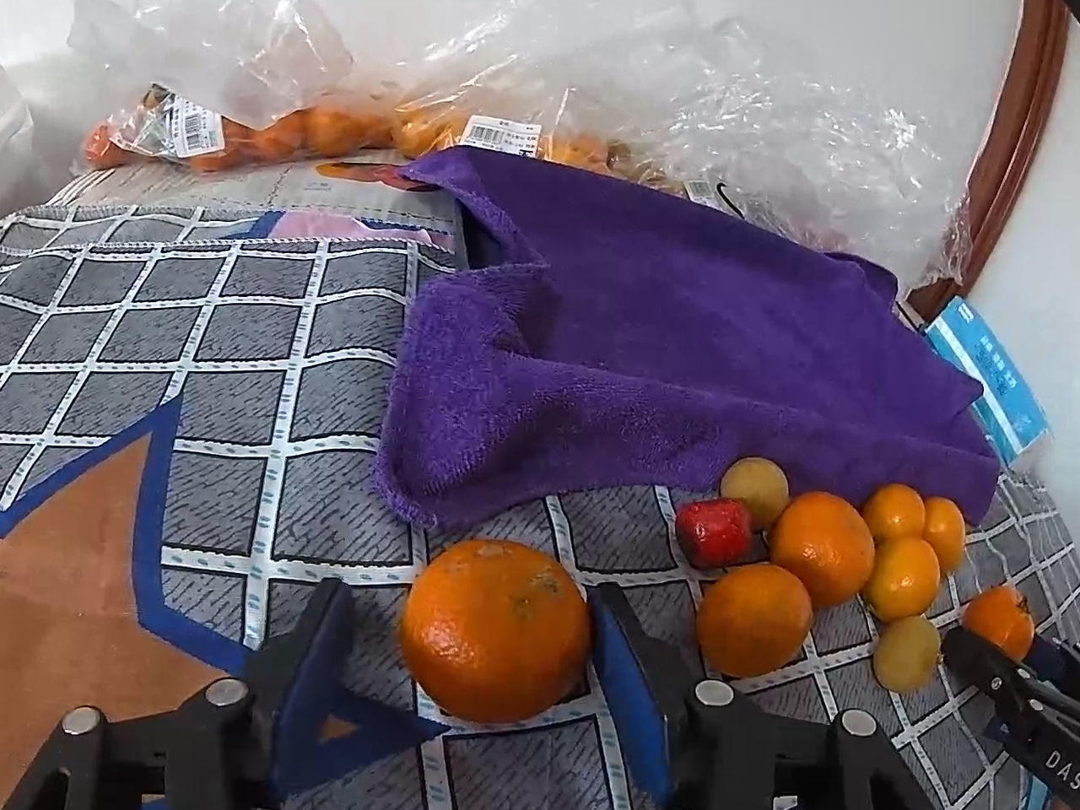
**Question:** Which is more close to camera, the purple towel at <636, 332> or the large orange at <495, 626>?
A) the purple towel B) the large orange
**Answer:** B

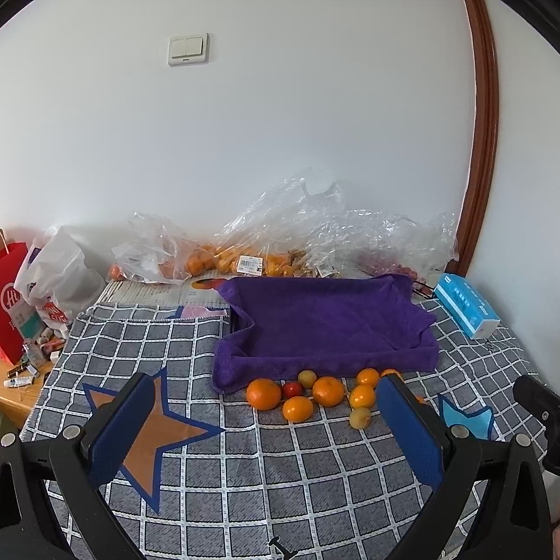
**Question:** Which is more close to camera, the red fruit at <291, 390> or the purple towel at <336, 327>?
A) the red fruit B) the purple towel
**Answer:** A

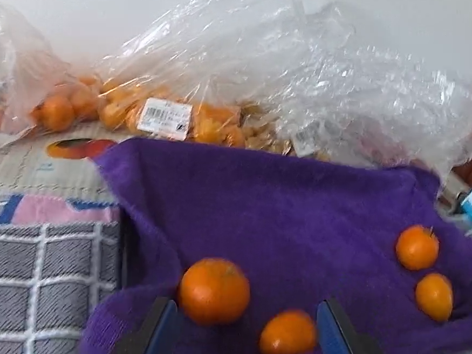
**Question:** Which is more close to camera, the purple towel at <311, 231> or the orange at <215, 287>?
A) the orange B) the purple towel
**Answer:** A

